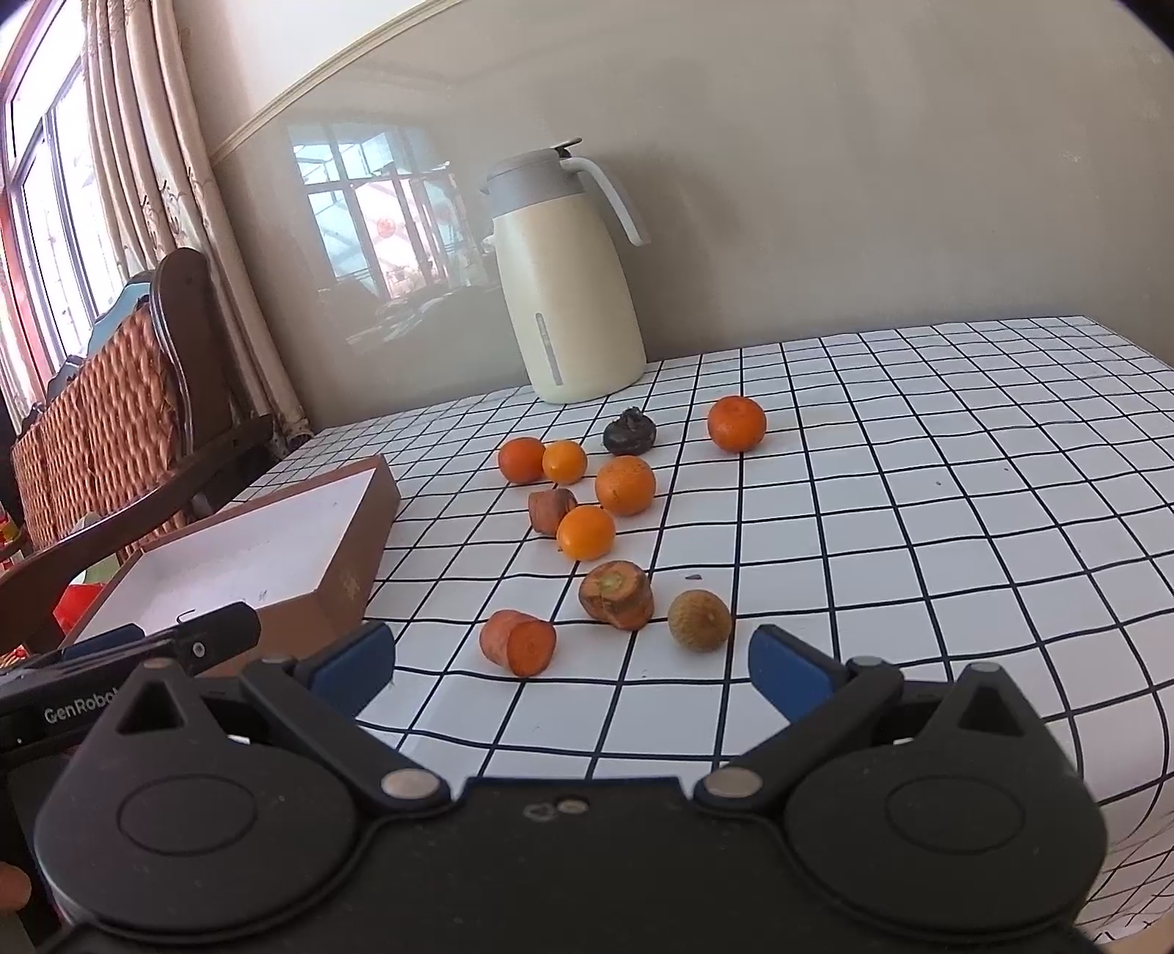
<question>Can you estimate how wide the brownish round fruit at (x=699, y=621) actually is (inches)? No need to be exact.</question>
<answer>1</answer>
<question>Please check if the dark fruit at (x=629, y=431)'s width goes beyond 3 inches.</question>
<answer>No</answer>
